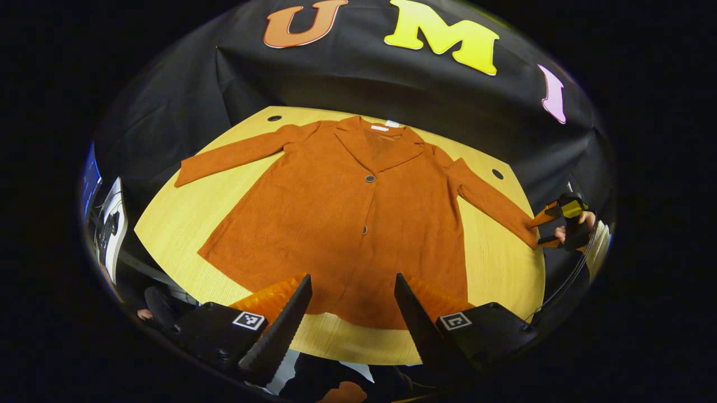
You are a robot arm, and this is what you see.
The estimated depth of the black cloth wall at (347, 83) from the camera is 45.7 cm.
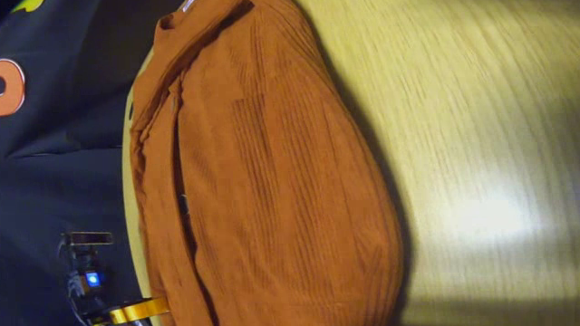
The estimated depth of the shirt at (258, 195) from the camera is 17.6 cm.
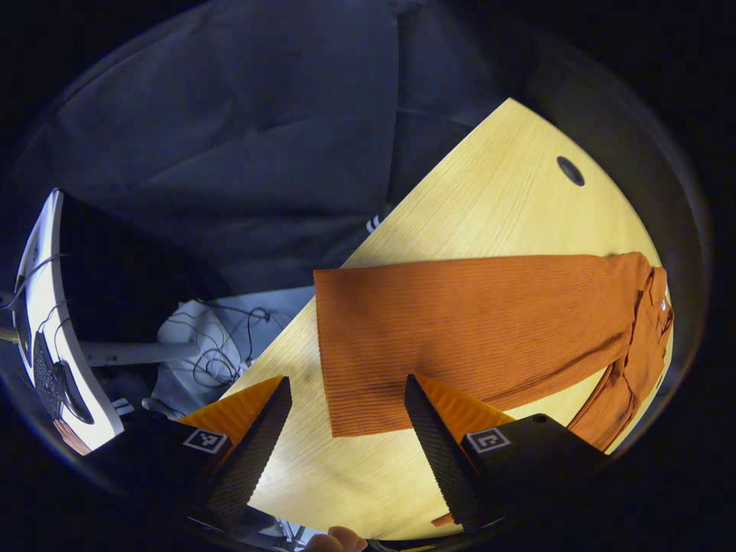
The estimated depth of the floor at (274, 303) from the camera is 88.8 cm.
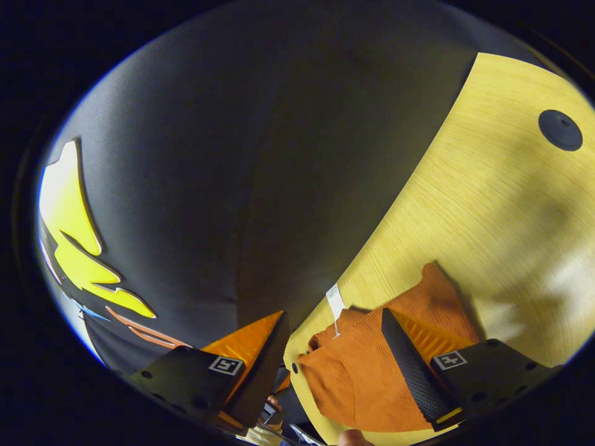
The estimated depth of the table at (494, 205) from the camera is 12.5 cm.
